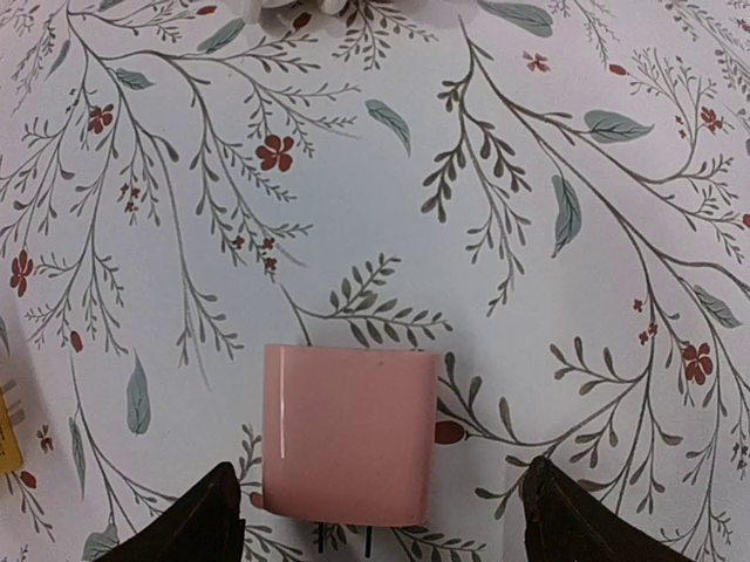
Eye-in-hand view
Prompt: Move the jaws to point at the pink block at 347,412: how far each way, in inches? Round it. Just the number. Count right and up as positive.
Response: [+0, +1]

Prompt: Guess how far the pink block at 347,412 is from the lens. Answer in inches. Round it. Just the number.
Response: 3

